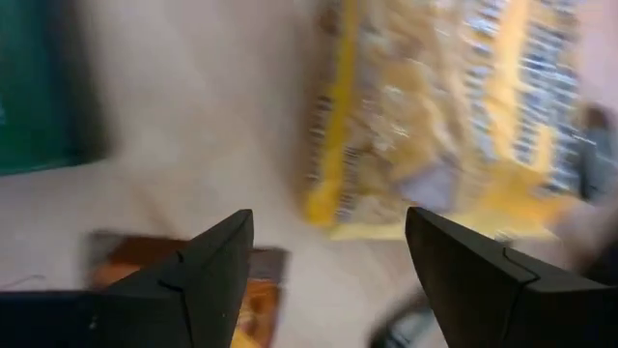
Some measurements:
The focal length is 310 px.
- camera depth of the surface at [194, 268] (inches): 2.6
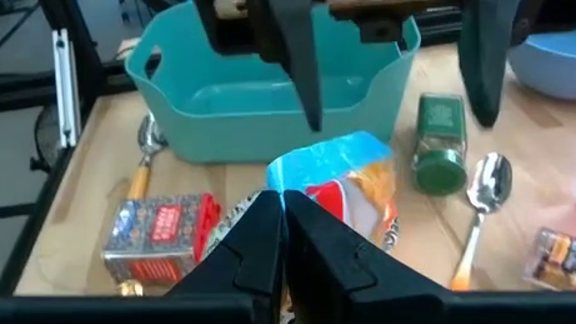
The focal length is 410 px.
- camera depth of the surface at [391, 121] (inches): 15.8
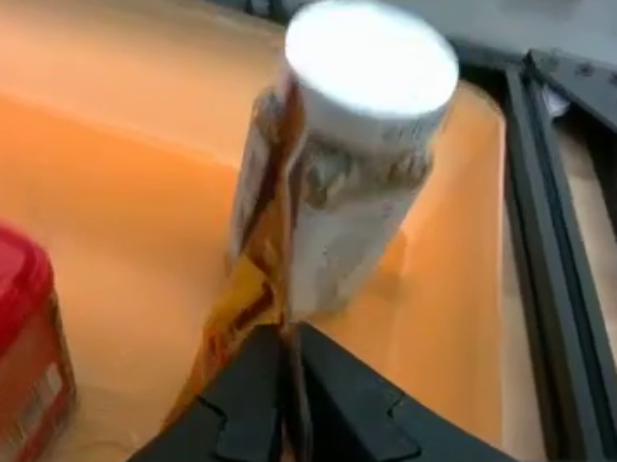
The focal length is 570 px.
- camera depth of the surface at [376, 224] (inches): 6.7
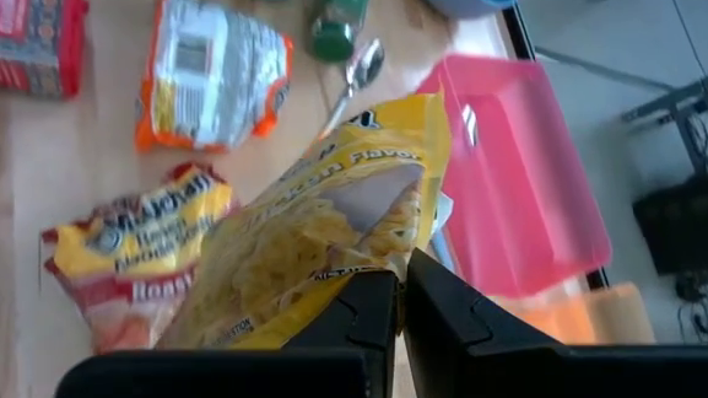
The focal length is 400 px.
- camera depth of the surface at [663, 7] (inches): 152.6
